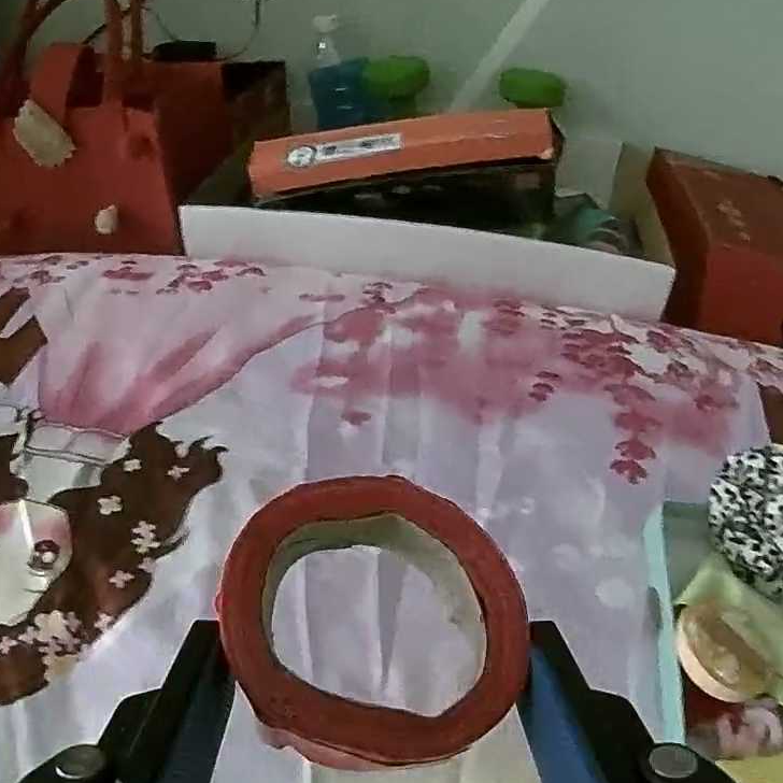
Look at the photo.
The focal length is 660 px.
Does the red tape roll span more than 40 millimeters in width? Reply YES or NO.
YES
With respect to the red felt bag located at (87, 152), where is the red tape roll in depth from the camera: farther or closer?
closer
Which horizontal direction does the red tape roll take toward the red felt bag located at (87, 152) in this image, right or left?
left
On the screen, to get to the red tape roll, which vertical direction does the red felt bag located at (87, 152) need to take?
down
